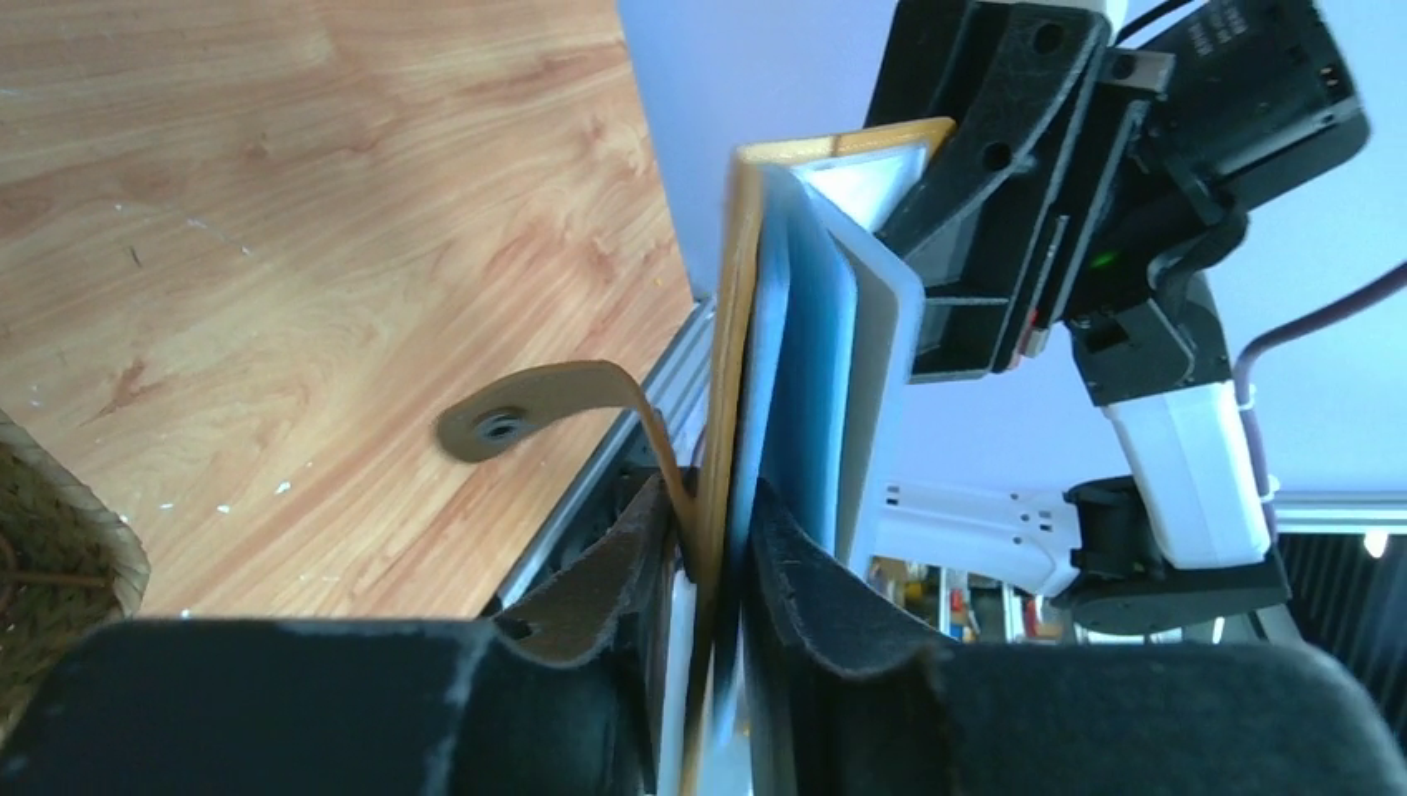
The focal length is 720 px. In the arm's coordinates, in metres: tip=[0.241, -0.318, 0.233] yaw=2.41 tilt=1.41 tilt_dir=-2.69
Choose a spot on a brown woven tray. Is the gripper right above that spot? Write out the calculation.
Brown woven tray: at (75, 571)
Going straight down, the gripper lands at: (79, 519)
Gap right in the image ≈ -0.016 m
Gap up in the image ≈ -0.017 m
Image right, in the arm's axes = (cos(yaw), sin(yaw)) = (cos(2.41), sin(2.41)) = (-0.744, 0.668)
Image up, in the arm's axes = (-sin(yaw), cos(yaw)) = (-0.668, -0.744)
Move = gap right × image right + gap up × image up = -0.016 × (-0.744, 0.668) + (-0.017) × (-0.668, -0.744) = (0.023, 0.002) m
New position = tip + move = (0.241, -0.318) + (0.023, 0.002) = (0.264, -0.316) m
Distance to move = √(0.023² + 0.002²) = 0.023 m
Lined up (within 0.02 m)? 0.023 ≥ 0.02, so no
